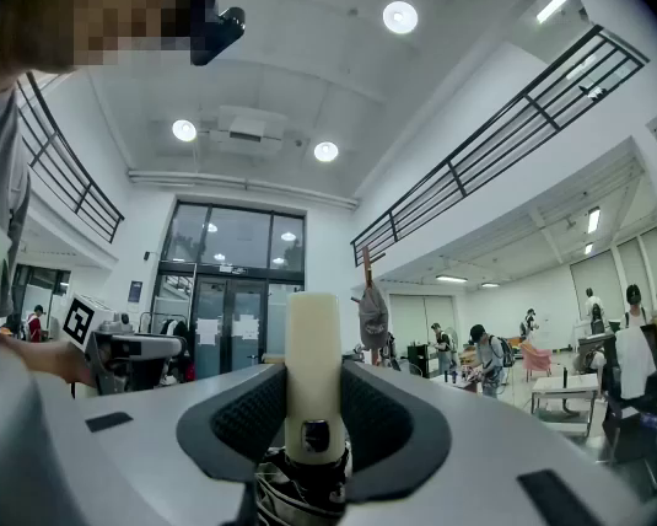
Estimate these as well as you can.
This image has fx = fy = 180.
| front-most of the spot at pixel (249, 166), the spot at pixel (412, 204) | The spot at pixel (412, 204) |
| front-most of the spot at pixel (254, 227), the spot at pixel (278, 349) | The spot at pixel (278, 349) |
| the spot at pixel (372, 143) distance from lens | 3.9 metres |
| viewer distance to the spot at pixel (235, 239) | 4.3 metres |
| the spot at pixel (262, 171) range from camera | 4.4 metres |
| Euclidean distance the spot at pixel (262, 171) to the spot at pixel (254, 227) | 1.5 metres |
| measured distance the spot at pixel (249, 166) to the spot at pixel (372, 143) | 3.1 metres |
